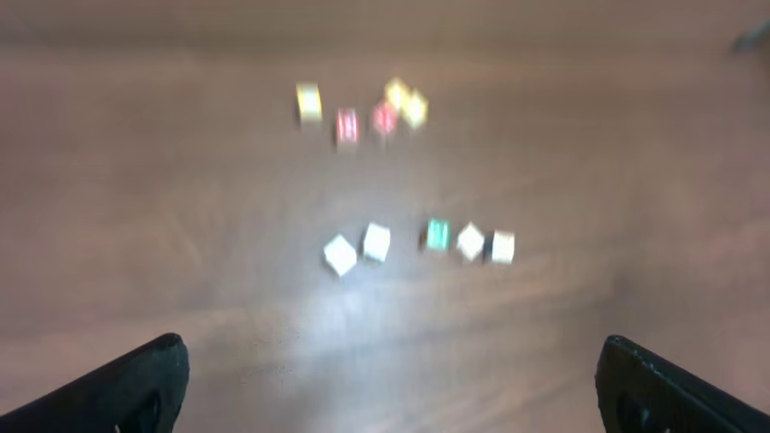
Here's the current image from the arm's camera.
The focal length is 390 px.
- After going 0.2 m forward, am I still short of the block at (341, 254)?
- Yep.
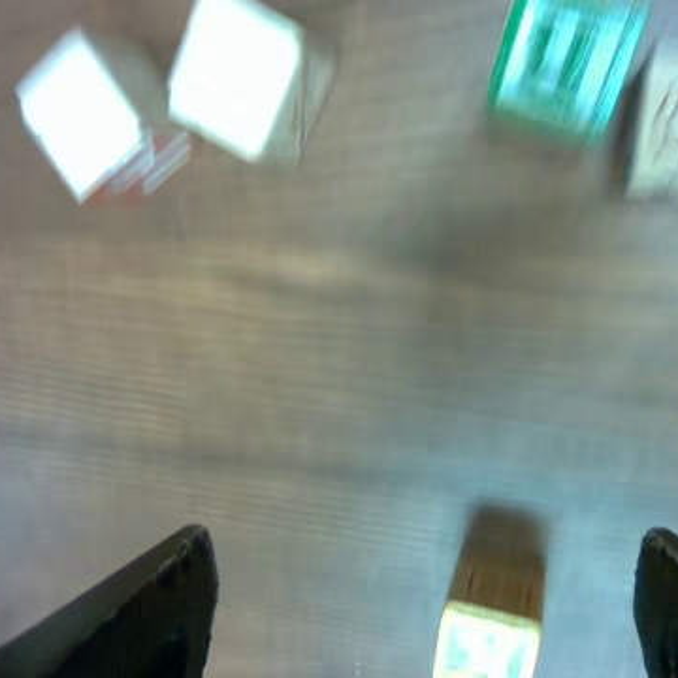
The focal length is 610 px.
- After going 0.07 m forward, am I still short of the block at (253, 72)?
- Yep.
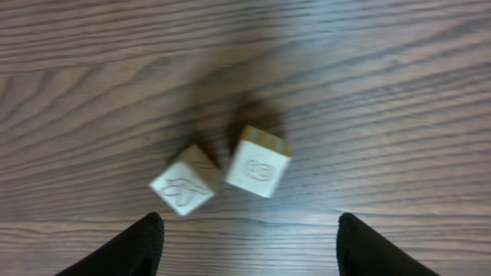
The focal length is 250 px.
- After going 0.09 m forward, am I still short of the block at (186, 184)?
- Nope.
